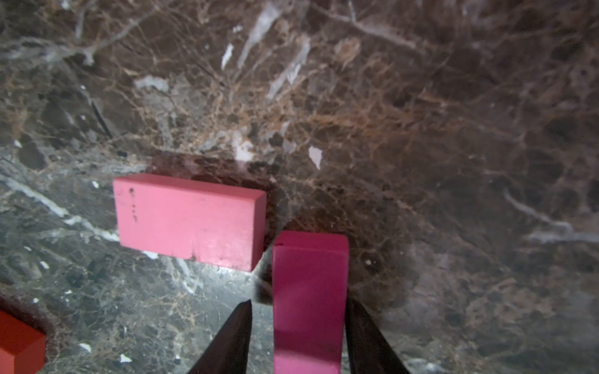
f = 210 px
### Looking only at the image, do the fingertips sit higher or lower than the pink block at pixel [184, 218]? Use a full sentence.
The fingertips are lower in the image.

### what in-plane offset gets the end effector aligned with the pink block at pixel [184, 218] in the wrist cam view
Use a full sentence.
Getting the TCP in line with the pink block at pixel [184, 218] takes 4.5 cm to the left and 4.2 cm up.

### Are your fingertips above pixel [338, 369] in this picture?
Yes.

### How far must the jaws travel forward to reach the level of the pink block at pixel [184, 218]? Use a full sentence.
Only counting the approach direction, the pink block at pixel [184, 218] is forward of the fingertip plane by 0.6 cm.

